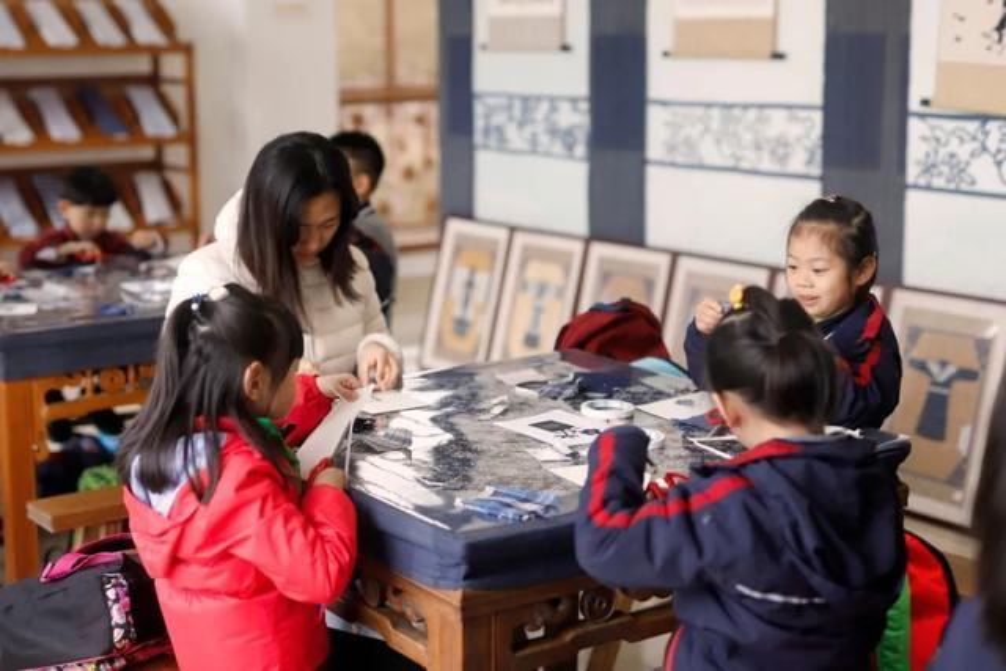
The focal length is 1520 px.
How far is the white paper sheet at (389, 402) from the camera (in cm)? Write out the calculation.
Opposite edges: (362, 407), (425, 402)
True size ≈ 13.3 cm
Apparent size = √((425 − 362)² + (407 − 402)²) = 63 px
Distance = focal length × true size / apparent size = 1520 × 13.3 / 63 = 320.9 cm
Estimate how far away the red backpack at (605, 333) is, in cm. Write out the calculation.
Opposite edges: (554, 345), (666, 345)
True size ≈ 28.6 cm
Apparent size = 666 − 554 = 112 px
Distance = focal length × true size / apparent size = 1520 × 28.6 / 112 = 388.1 cm
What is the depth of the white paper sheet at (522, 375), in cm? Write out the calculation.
Opposite edges: (499, 380), (543, 374)
True size ≈ 10.1 cm
Apparent size = √((543 − 499)² + (380 − 374)²) = 44 px
Distance = focal length × true size / apparent size = 1520 × 10.1 / 44 = 348.9 cm
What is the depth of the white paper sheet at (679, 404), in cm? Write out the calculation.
Opposite edges: (640, 410), (709, 394)
True size ≈ 14.8 cm
Apparent size = √((709 − 640)² + (410 − 394)²) = 71 px
Distance = focal length × true size / apparent size = 1520 × 14.8 / 71 = 316.8 cm
